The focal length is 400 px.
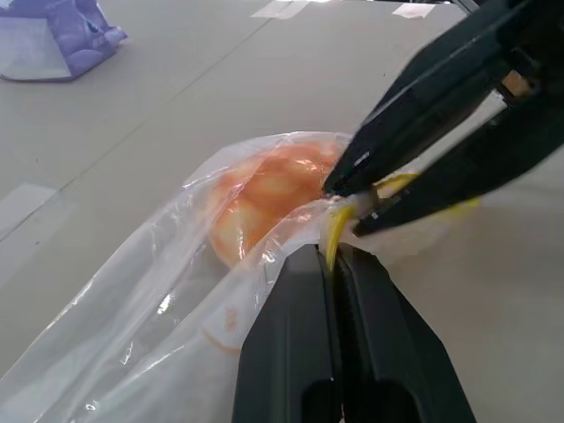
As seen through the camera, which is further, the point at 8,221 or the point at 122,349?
the point at 8,221

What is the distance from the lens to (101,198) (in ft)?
0.80

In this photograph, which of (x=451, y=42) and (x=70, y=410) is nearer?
(x=451, y=42)

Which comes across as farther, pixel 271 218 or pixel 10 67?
pixel 10 67

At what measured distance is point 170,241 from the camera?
0.651 ft

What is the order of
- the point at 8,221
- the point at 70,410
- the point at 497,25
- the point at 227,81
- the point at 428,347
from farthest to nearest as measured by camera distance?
the point at 227,81, the point at 8,221, the point at 70,410, the point at 497,25, the point at 428,347

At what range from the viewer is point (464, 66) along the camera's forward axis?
0.308ft

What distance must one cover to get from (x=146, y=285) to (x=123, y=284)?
0.040 feet

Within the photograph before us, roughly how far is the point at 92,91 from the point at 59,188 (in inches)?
6.35

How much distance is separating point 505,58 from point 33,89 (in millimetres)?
423

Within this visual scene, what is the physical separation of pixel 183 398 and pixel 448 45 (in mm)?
136

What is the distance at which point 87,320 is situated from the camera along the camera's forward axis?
17.1 cm

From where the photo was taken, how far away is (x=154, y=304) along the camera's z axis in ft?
0.57

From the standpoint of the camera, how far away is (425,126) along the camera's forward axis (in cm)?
9.6

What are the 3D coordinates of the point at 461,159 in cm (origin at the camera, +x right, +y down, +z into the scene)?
(4.6, -1.3, 10.1)

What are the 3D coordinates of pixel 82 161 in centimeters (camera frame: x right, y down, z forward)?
(-13.9, -3.5, 28.1)

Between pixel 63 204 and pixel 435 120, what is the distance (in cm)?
22.4

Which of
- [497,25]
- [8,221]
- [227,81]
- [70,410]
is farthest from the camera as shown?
[227,81]

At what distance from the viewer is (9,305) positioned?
0.18 meters

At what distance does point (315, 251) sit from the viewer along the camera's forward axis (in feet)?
0.29

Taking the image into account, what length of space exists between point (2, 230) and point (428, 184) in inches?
9.24

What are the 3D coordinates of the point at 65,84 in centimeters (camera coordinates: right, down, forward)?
(-21.1, -12.3, 39.5)

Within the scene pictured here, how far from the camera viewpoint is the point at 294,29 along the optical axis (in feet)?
1.60
